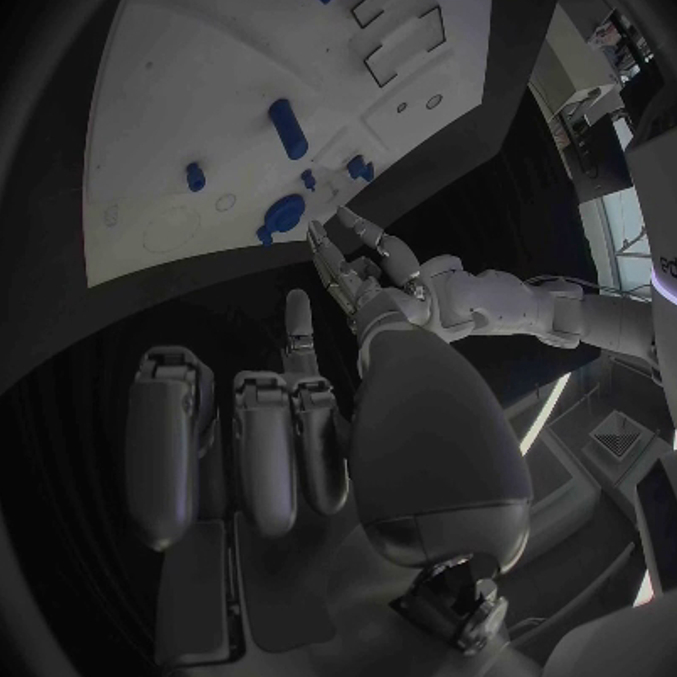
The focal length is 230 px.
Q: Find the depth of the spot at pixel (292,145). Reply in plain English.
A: Close to 0.132 m.
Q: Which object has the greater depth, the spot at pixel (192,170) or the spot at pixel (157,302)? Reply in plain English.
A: The spot at pixel (157,302) sits farther back.
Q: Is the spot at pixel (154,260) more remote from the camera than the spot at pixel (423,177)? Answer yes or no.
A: no
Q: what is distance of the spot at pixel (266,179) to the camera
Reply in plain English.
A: About 0.212 m.
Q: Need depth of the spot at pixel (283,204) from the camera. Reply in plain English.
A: Estimated at 0.268 m.
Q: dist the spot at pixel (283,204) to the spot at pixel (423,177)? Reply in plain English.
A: Around 0.364 m, point to point.
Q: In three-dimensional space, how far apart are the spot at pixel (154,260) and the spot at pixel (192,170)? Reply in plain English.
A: Close to 0.124 m.
